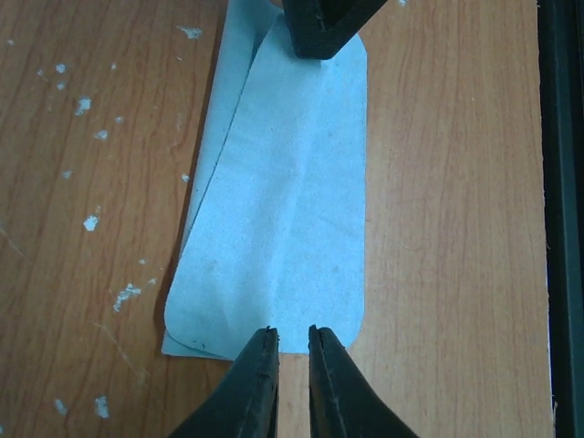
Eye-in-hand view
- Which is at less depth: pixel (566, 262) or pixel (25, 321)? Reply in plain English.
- The nearer to the camera, of pixel (566, 262) and pixel (25, 321), is pixel (25, 321).
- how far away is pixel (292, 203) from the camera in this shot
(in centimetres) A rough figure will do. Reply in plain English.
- Pixel (292, 203) has a depth from the camera of 13 cm.
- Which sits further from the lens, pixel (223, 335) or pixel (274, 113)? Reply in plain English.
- As for pixel (274, 113) and pixel (223, 335), the farther away is pixel (274, 113).
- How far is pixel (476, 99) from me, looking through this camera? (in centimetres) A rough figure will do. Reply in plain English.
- The camera is separated from pixel (476, 99) by 16 cm.
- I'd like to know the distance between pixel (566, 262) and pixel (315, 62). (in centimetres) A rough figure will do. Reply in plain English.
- Measured in 3D, the distance from pixel (566, 262) to pixel (315, 62) is 14 cm.
